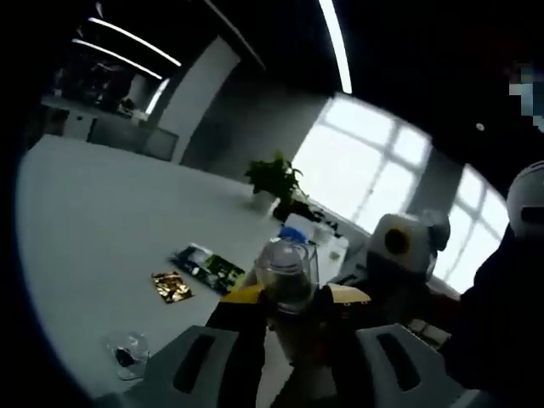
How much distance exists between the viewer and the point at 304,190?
2502 mm

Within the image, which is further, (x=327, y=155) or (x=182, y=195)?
(x=327, y=155)

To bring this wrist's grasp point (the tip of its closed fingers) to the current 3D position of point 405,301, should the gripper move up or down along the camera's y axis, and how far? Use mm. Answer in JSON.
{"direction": "down", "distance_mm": 36}

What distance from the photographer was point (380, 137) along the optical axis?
2.21m

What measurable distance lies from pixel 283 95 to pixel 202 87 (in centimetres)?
132.7

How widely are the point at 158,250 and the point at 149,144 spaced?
166.4 cm

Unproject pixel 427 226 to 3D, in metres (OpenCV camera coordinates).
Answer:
(0.130, 0.016, 0.135)

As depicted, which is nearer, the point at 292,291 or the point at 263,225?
the point at 292,291

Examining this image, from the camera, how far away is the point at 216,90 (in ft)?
7.37

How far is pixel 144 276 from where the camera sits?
8.61 inches

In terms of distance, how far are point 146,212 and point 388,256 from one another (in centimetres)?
53.6

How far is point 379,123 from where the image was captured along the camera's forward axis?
2213 mm

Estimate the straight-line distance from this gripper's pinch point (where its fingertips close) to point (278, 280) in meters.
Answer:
0.04

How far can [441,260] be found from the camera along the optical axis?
185.0cm

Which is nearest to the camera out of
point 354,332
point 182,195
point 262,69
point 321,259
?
point 354,332

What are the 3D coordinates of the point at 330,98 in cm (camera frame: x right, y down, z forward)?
(62.7, -174.2, 239.5)

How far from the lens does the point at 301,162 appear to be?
252.7 centimetres

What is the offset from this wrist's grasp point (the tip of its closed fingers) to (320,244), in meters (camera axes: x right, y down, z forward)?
(0.188, 0.162, 0.946)

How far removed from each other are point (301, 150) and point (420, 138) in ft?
6.06

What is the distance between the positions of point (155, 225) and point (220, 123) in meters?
3.08

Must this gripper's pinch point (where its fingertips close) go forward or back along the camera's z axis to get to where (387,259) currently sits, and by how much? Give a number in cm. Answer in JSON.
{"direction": "forward", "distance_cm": 3.5}

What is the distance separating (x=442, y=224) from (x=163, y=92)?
10.347 feet

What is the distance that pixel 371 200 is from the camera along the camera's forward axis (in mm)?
2250

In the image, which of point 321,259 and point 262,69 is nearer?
point 321,259

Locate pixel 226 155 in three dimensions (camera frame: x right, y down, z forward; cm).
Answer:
(-106.7, -89.4, 280.1)

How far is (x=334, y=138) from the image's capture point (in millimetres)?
2402

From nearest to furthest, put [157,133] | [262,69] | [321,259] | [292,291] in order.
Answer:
[292,291] → [321,259] → [157,133] → [262,69]
